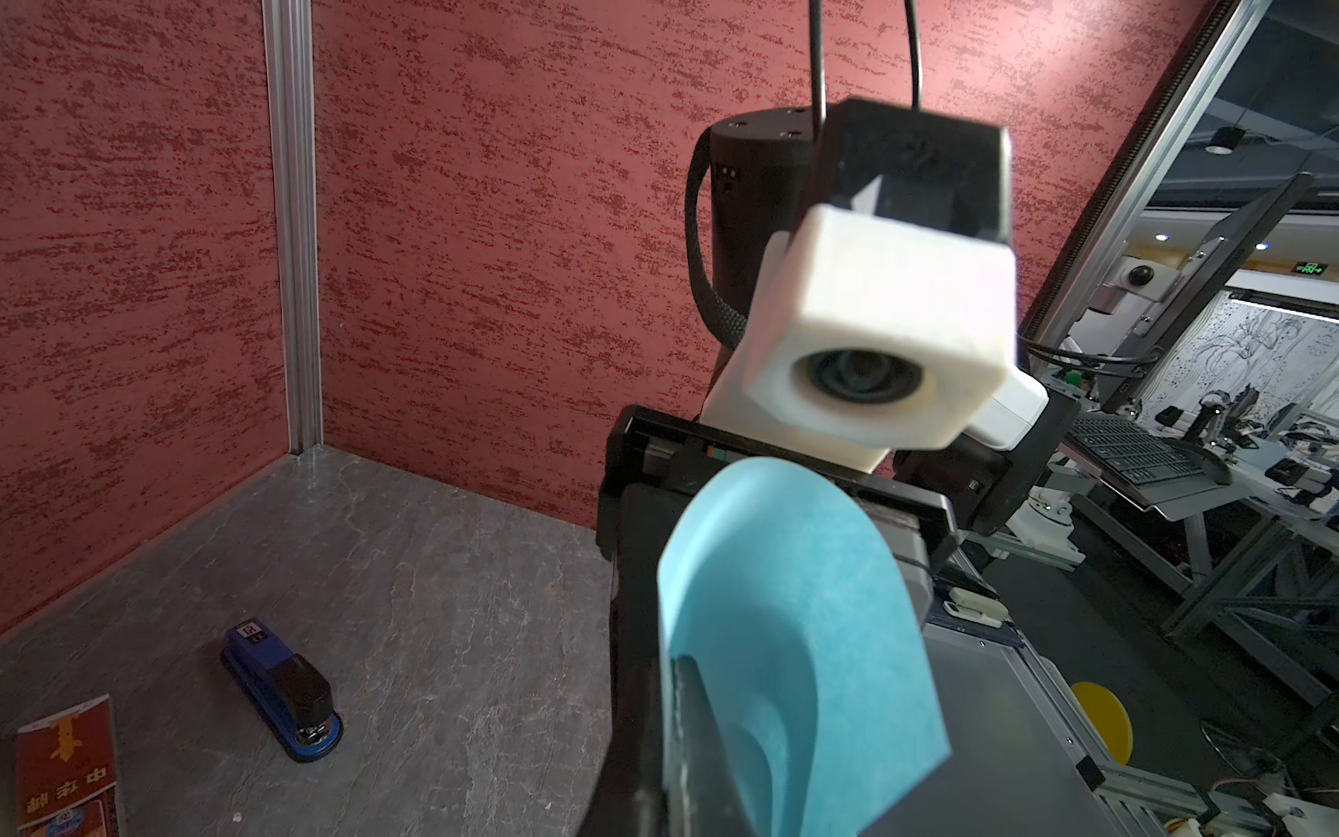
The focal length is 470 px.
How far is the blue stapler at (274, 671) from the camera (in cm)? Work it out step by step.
Actual size ≈ 15.2 cm
Edge pixels: (241, 624), (331, 750)
Apparent size = √((331 − 241)² + (750 − 624)²) = 155 px
Distance from the camera = focal length × actual size / apparent size = 470 × 15.2 / 155 = 46.1 cm
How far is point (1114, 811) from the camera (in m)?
0.613
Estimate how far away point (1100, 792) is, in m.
0.625
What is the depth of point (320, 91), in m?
0.607
